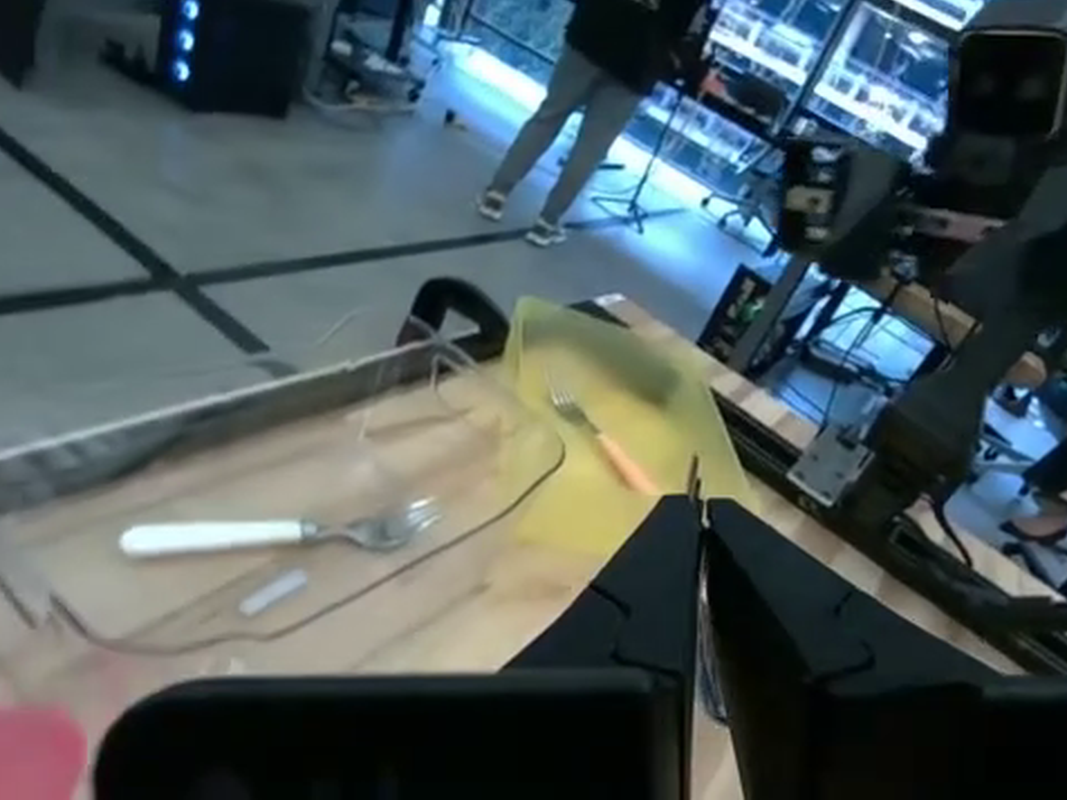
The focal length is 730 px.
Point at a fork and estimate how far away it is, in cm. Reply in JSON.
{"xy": [384, 532], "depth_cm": 45.5}
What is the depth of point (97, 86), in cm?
268.8
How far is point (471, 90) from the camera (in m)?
4.814
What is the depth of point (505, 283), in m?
2.872
